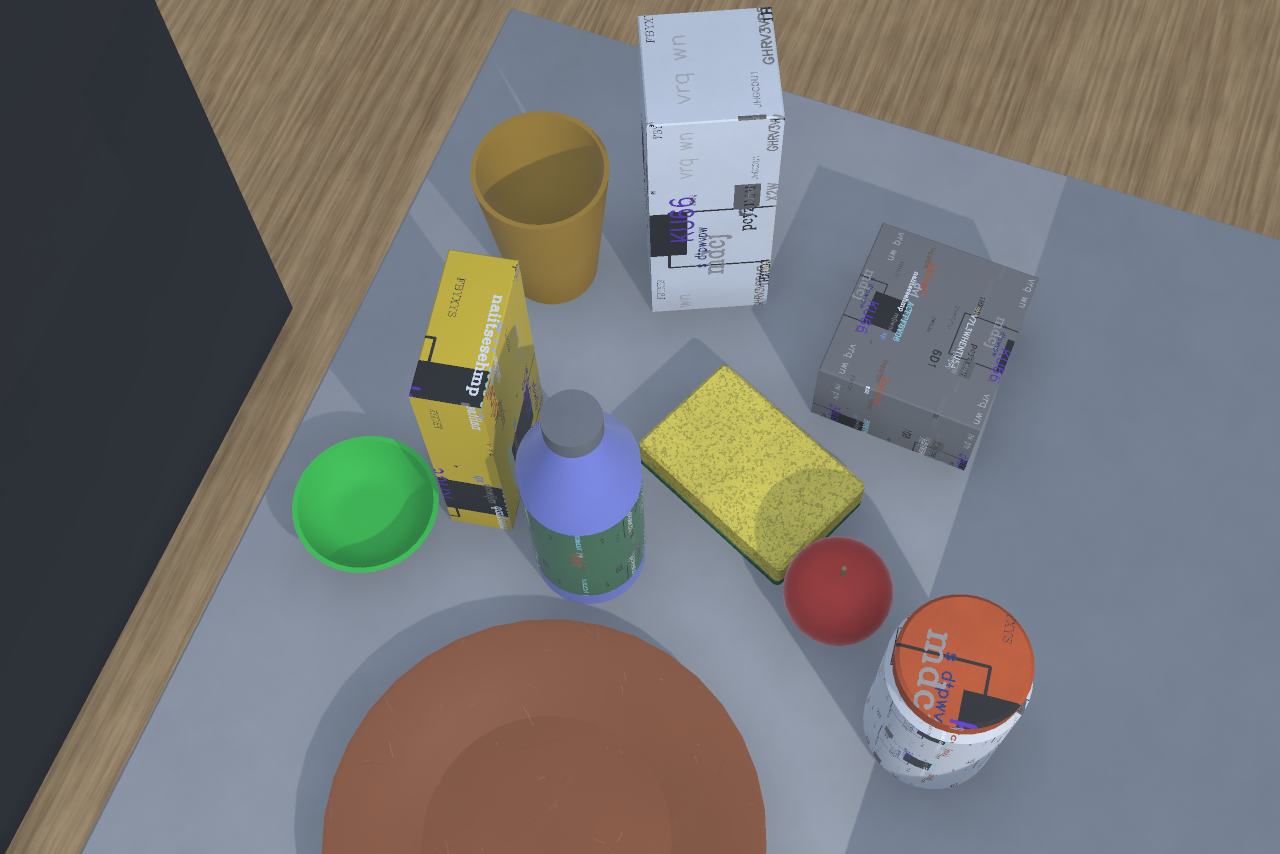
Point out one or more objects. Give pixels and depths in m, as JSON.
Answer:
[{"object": "sponge", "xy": [750, 472], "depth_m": 0.935}, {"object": "box", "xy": [710, 155], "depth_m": 0.857}]

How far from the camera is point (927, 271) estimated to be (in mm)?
951

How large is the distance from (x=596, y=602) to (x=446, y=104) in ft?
3.448

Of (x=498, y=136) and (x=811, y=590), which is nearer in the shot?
(x=811, y=590)

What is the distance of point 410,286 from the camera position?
102.1 centimetres

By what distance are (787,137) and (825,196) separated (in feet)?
0.163

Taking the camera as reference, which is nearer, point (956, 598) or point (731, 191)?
point (956, 598)

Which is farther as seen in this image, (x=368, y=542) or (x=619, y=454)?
(x=368, y=542)

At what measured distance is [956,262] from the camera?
37.51 inches

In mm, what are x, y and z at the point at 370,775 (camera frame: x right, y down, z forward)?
(-143, 185, 881)

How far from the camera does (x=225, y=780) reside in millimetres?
898

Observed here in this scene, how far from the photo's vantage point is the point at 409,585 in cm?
94.2

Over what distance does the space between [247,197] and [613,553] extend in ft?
3.539

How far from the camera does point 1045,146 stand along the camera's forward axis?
181.8cm

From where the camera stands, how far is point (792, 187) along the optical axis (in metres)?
1.044

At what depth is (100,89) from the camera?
1261 millimetres

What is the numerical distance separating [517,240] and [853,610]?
0.907ft

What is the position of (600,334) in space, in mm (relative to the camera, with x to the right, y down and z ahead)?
(-24, -56, 1004)
